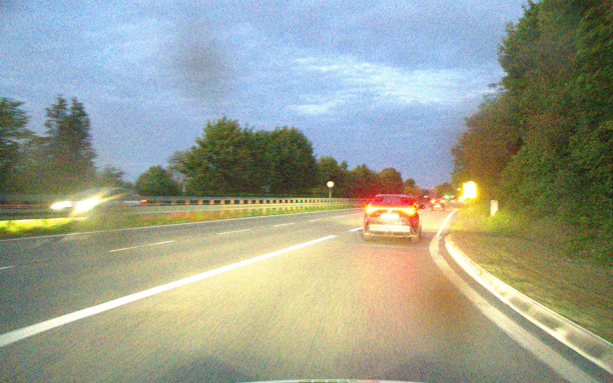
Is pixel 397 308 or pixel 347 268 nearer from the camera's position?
pixel 397 308

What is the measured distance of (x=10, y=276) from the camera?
8.53 meters

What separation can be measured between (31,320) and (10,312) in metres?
0.47

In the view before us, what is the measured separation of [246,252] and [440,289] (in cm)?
555

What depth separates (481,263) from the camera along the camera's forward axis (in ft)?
35.6

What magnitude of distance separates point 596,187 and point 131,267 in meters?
15.3

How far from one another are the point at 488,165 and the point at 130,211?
29.7 meters

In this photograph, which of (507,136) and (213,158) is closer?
(507,136)

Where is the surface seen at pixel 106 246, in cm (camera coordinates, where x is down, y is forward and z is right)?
(140, 1296, -516)

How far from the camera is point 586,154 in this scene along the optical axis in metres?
16.5

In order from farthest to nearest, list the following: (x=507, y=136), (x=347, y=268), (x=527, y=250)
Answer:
(x=507, y=136)
(x=527, y=250)
(x=347, y=268)

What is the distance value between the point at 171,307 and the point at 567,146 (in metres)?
17.1

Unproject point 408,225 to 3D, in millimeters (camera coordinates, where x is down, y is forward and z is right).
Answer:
(1095, 16117, 3026)

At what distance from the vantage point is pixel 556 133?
61.6 feet

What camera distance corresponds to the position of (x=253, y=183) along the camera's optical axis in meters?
79.1

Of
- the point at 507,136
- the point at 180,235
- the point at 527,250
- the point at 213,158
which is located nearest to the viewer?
the point at 527,250

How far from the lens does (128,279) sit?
8.40m

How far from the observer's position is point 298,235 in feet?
59.8

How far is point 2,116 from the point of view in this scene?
4992cm

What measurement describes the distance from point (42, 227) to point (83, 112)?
41268 mm

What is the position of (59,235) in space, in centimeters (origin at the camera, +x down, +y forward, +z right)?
(132, 1510, -738)

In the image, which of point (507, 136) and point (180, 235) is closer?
point (180, 235)

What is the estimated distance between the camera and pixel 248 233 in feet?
59.9
